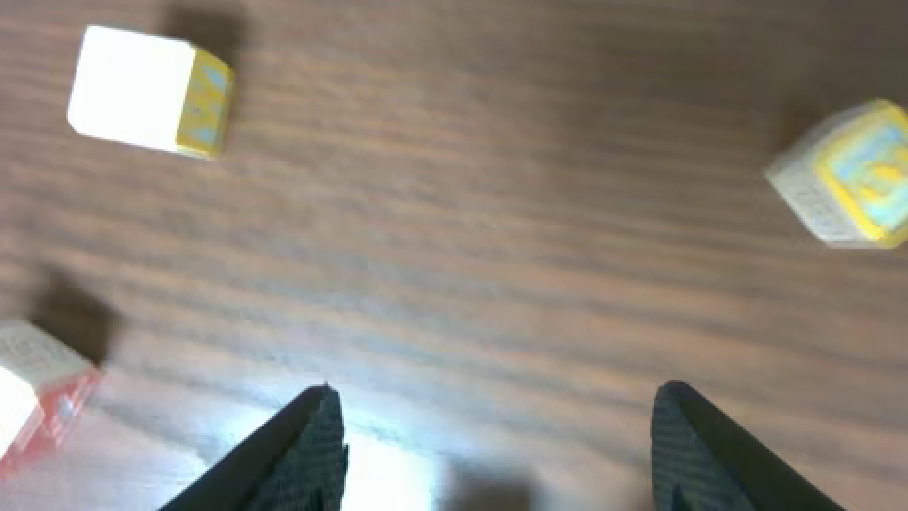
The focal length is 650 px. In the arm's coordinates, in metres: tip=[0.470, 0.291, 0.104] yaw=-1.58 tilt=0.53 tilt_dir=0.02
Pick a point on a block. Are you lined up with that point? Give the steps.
Block: pixel (2, 386)
Spot straight below the gripper: (496, 344)
Error right in the image ≈ -0.136 m
Error up in the image ≈ -0.009 m
Image right, in the arm's axes = (cos(yaw), sin(yaw)) = (cos(-1.58), sin(-1.58)) = (-0.009, -1.000)
Image up, in the arm's axes = (-sin(yaw), cos(yaw)) = (1.000, -0.009)
Move = error right · image right + error up · image up = -0.136 · (-0.009, -1.000) + (-0.009) · (1.000, -0.009) = (-0.008, 0.136) m
Goal = tip + move = (0.470, 0.291) + (-0.008, 0.136) = (0.462, 0.427) m
Length of the move = √((-0.008)² + 0.136²) = 0.136 m
Lined up (within 0.02 m)? 0.136 ≥ 0.02, so no
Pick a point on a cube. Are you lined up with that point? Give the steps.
Cube: pixel (151, 88)
Spot straight below the gripper: (496, 344)
Error right in the image ≈ -0.098 m
Error up in the image ≈ 0.074 m
Image right, in the arm's axes = (cos(yaw), sin(yaw)) = (cos(-1.58), sin(-1.58)) = (-0.009, -1.000)
Image up, in the arm's axes = (-sin(yaw), cos(yaw)) = (1.000, -0.009)
Move = error right · image right + error up · image up = -0.098 · (-0.009, -1.000) + 0.074 · (1.000, -0.009) = (0.075, 0.097) m
Goal = tip + move = (0.470, 0.291) + (0.075, 0.097) = (0.545, 0.388) m
Length of the move = √(0.075² + 0.097²) = 0.123 m
Lined up (within 0.02 m)? 0.123 ≥ 0.02, so no
